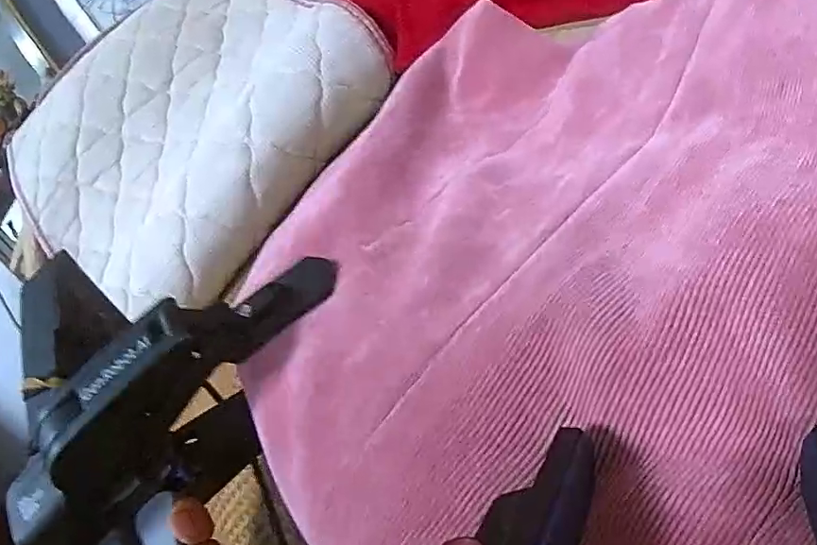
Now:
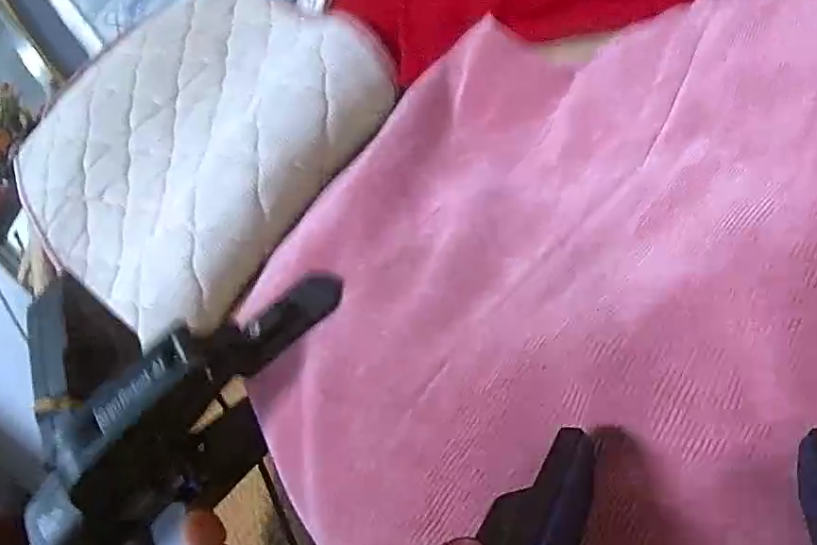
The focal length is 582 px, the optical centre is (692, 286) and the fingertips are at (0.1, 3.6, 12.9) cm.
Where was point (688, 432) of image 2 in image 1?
[689, 430]
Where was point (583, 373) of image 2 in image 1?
[584, 366]
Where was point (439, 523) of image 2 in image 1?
[435, 521]
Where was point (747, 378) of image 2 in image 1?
[754, 374]
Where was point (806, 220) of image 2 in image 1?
out of view
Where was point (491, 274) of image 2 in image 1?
[488, 255]
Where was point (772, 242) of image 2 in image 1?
[787, 230]
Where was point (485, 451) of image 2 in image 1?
[484, 447]
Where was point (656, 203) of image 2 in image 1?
[664, 181]
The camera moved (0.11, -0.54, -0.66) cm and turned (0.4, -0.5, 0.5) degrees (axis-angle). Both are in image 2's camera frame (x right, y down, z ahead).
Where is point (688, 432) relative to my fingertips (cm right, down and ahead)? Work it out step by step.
In image 1: (689, 430)
Lens distortion: small
Without the rotation = (689, 430) rotated by (-0.4, 0.5, -0.5) degrees = (695, 434)
Disparity in x = 695 - 688 = 7 px, too small to triangulate
Depth: about 13.4 cm
Right of the camera = (x - centre x) * depth / focal length = (688 - 692) * 13.4 / 582 = -0.1 cm
Down from the camera = (y - centre y) * depth / focal length = (432 - 286) * 13.4 / 582 = 3.4 cm
From the fingertips = (right, down, depth) - fingertips = (-0.1, 3.4, 13.4) - (0.1, 3.6, 12.9) = (-0.2, -0.2, 0.5) cm
Between the fingers? maybe
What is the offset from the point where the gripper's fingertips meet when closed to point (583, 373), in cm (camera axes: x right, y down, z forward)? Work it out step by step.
In image 1: (584, 366)
Lens distortion: small
Without the rotation = (584, 366) rotated by (-0.4, 0.5, -0.5) degrees = (590, 371)
Disparity in x = 590 - 583 = 7 px, too small to triangulate
Depth: about 14.9 cm
Right of the camera = (x - centre x) * depth / focal length = (583 - 692) * 14.9 / 582 = -2.8 cm
Down from the camera = (y - centre y) * depth / focal length = (373 - 286) * 14.9 / 582 = 2.2 cm
From the fingertips = (right, down, depth) - fingertips = (-2.8, 2.2, 14.9) - (0.1, 3.6, 12.9) = (-2.9, -1.4, 2.0) cm
Between the fingers? no
